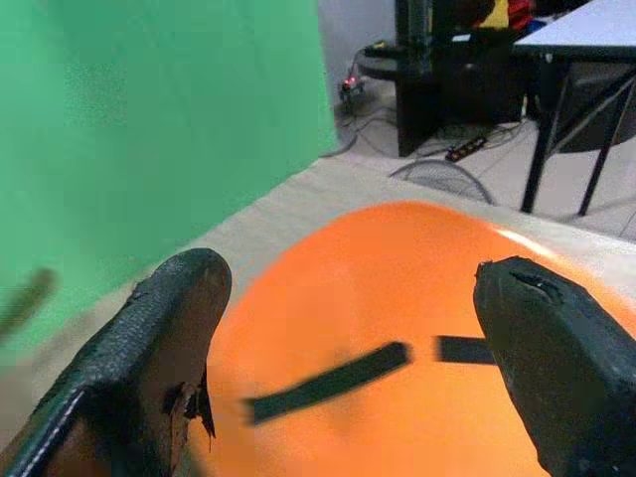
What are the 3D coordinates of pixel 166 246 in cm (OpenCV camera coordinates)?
(-13.9, 0.6, 36.0)

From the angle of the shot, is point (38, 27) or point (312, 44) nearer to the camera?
point (38, 27)

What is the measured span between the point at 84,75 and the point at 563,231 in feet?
1.167

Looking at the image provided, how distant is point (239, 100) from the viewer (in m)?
0.367

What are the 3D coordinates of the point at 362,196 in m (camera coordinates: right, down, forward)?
(0.037, -0.041, 0.381)

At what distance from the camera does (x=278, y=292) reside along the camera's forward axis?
0.282 meters

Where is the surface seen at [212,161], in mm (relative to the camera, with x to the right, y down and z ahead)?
(-100, -71, 366)

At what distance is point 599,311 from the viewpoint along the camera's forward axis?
0.071 metres

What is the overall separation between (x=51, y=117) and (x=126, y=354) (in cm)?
27.7

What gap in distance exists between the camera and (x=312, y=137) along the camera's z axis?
441 mm

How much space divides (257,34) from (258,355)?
0.901 ft

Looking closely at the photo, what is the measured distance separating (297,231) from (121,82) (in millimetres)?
174

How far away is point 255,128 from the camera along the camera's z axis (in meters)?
0.388

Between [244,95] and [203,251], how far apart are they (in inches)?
12.02

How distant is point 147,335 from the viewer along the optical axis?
6.4 cm

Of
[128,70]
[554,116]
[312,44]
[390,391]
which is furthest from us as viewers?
[554,116]

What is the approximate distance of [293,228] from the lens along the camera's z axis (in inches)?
14.08

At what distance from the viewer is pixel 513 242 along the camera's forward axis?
273 millimetres

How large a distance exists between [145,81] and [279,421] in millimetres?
259

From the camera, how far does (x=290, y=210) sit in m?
0.381

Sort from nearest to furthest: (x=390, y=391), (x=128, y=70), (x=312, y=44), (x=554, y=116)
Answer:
(x=390, y=391) → (x=128, y=70) → (x=312, y=44) → (x=554, y=116)

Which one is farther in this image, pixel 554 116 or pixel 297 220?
pixel 554 116
